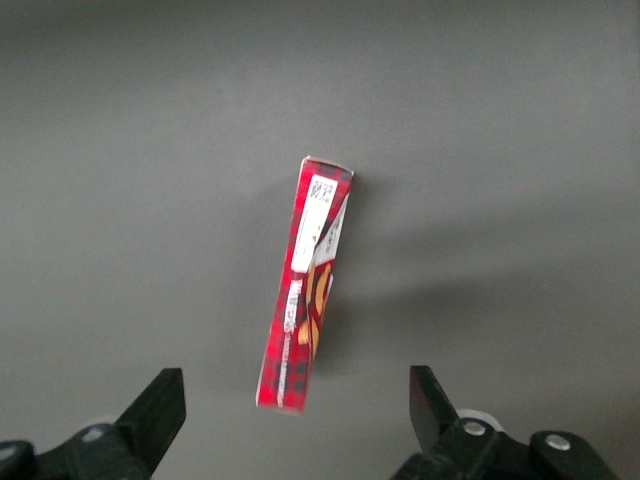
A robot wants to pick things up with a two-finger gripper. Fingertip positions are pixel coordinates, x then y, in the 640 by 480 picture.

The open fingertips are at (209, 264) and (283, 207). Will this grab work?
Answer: No

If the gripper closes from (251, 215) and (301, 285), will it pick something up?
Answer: No

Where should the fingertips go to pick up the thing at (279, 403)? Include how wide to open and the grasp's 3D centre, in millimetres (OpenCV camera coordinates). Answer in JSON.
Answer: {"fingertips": [[270, 281], [323, 293]], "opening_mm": 47, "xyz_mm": [-23, 37, 338]}

